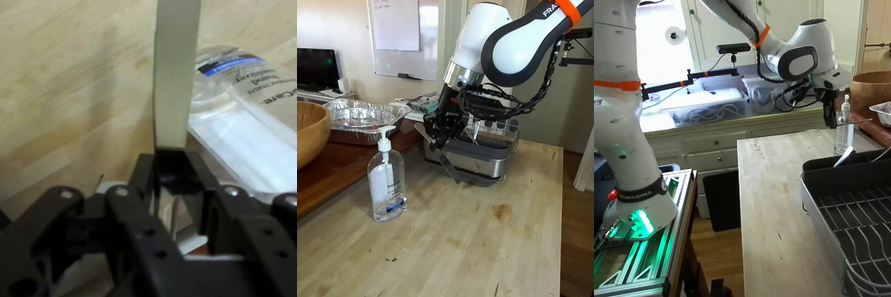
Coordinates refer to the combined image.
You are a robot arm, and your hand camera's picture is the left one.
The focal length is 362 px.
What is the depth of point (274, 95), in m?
0.26
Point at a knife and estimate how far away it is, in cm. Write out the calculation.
Location: (177, 57)
Edges: (153, 51), (196, 55)
Apparent size = √((196 − 153)² + (55 − 51)²) = 43 px
Actual size ≈ 1.6 cm
Depth = focal length × actual size ÷ apparent size = 362 × 1.6 ÷ 43 = 13.5 cm
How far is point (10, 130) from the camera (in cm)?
34.8
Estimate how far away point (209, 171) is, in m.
0.14
